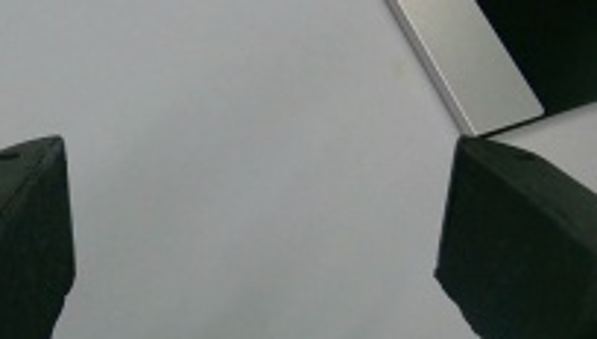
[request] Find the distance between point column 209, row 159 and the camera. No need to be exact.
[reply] 220 mm.
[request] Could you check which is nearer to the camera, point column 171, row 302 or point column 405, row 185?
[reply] Point column 171, row 302.
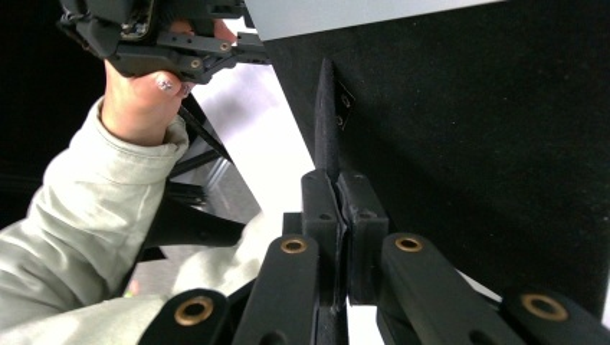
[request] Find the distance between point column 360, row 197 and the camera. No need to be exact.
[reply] 87 mm.
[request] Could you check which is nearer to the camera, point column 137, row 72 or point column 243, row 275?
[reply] Point column 137, row 72.
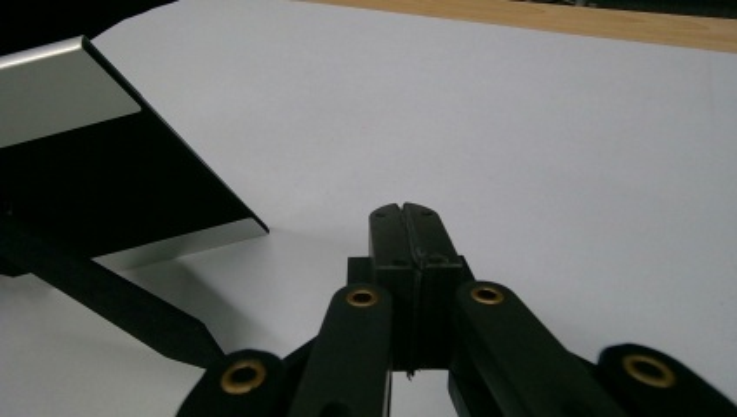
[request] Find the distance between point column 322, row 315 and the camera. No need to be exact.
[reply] 216 mm.
